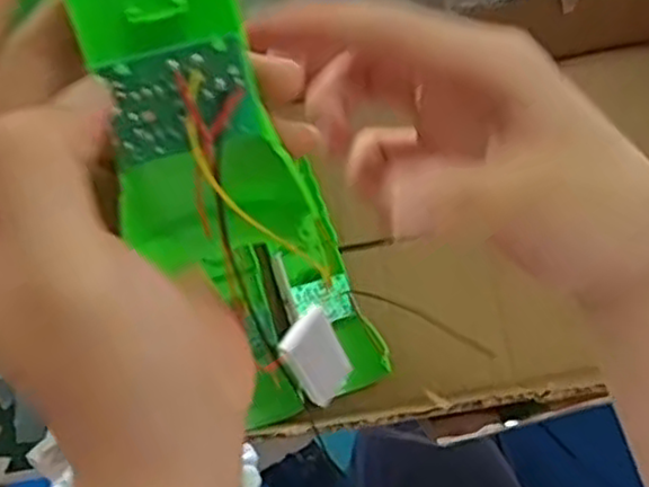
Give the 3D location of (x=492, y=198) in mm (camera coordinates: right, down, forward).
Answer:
(47, -12, 224)

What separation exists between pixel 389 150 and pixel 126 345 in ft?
0.501

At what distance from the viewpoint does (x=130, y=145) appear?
0.661 ft

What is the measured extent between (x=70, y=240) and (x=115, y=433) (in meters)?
0.050

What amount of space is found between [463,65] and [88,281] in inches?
5.09

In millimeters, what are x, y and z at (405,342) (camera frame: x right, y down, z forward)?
(49, 60, 477)

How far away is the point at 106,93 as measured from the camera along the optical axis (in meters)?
0.192

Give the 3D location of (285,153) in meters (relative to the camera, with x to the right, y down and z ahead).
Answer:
(-0.010, -0.023, 0.216)

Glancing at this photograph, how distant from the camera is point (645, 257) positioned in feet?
0.834

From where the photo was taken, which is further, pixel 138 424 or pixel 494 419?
pixel 494 419

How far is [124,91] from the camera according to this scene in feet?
0.644

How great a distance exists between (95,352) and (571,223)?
142 millimetres

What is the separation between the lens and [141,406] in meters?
0.190

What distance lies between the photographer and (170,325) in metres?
0.186

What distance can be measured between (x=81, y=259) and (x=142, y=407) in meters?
0.041

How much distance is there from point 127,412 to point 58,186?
56 mm

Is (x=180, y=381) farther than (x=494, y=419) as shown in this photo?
No

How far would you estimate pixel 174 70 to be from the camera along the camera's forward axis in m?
0.196

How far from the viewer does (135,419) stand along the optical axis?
19.1 centimetres

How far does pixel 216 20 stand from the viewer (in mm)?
202

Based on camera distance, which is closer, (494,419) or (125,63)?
(125,63)
